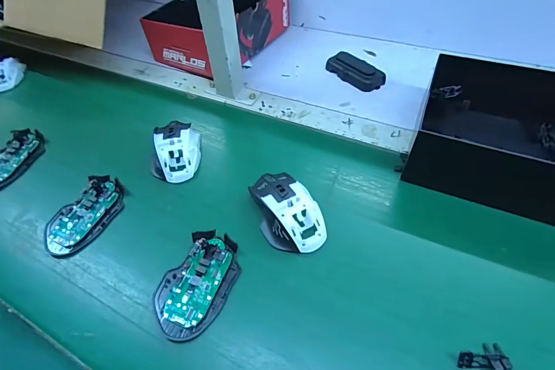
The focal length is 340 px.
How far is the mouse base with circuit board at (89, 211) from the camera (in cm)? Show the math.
Edges: (118, 179), (50, 255)
Physical size ≈ 13.0 cm
Size in the image = sqrt((118 - 50)^2 + (255 - 179)^2) = 102 px
Distance from the camera = focal length * physical size / size in the image = 340 * 13.0 / 102 = 43.3 cm
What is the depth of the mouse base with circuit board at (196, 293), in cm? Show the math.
Edges: (230, 237), (164, 334)
Physical size ≈ 12.8 cm
Size in the image = sqrt((230 - 164)^2 + (334 - 237)^2) = 117 px
Distance from the camera = focal length * physical size / size in the image = 340 * 12.8 / 117 = 37.2 cm
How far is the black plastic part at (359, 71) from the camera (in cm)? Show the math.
Edges: (329, 57), (381, 86)
Physical size ≈ 10.4 cm
Size in the image = sqrt((381 - 329)^2 + (86 - 57)^2) = 60 px
Distance from the camera = focal length * physical size / size in the image = 340 * 10.4 / 60 = 58.9 cm
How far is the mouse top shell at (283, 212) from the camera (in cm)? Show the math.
Edges: (276, 174), (301, 253)
Physical size ≈ 10.0 cm
Size in the image = sqrt((301 - 276)^2 + (253 - 174)^2) = 83 px
Distance from the camera = focal length * physical size / size in the image = 340 * 10.0 / 83 = 41.0 cm
